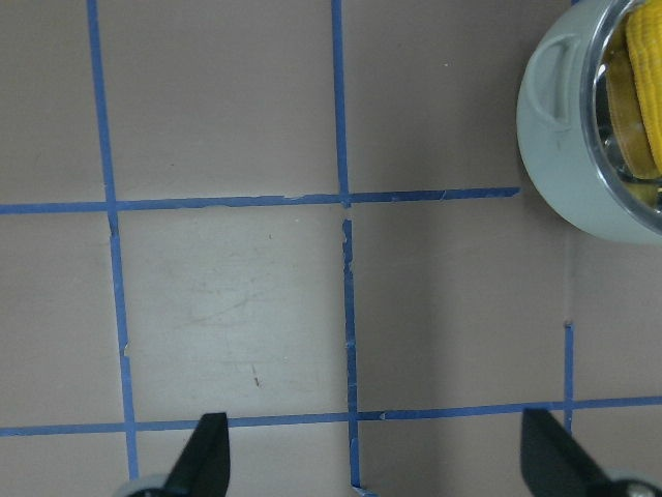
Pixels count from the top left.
<question>Operator question: how far should I jog the arm left/right and up/down to center on the corn located at 644,21? Give it in cm.</question>
<answer>25.8cm to the right and 22.8cm up.</answer>
<question>Forward distance along the gripper's pointing direction, fingertips to the corn located at 644,21? Give it in cm.</question>
<answer>Around 27.6cm.</answer>
